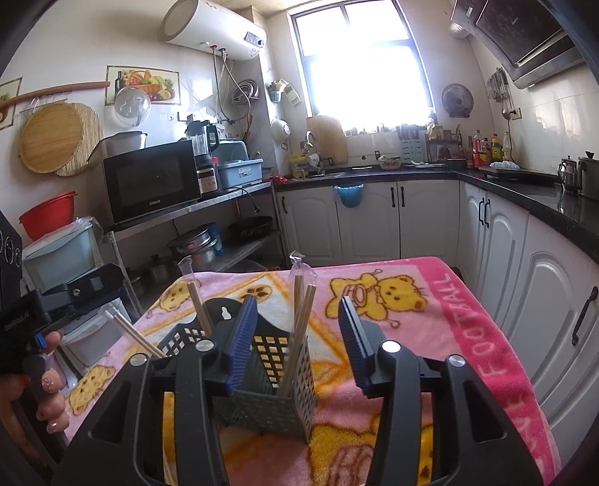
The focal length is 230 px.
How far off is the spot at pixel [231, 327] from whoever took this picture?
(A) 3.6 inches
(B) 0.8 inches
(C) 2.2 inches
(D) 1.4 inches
(A) 3.6 inches
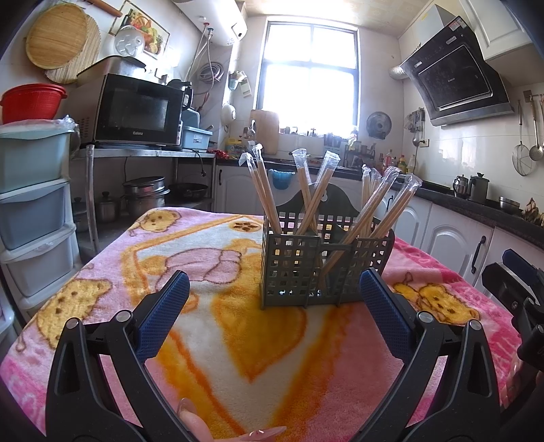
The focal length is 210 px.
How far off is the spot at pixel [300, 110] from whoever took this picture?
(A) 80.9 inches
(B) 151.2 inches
(A) 80.9 inches
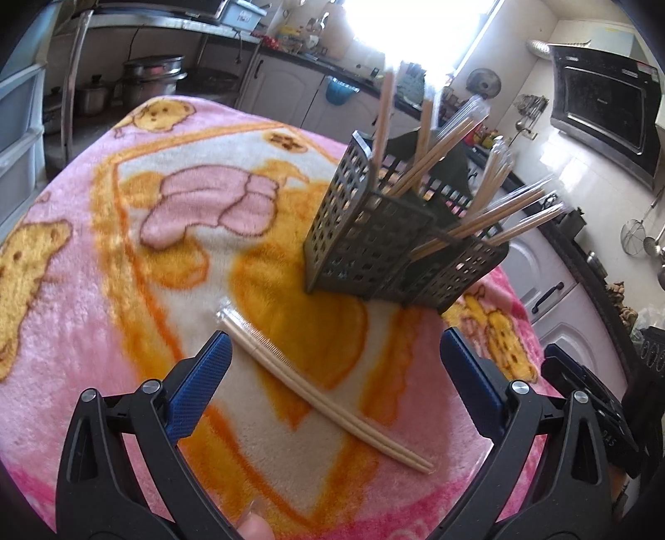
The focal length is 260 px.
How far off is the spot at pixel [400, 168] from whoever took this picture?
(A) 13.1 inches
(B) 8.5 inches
(B) 8.5 inches
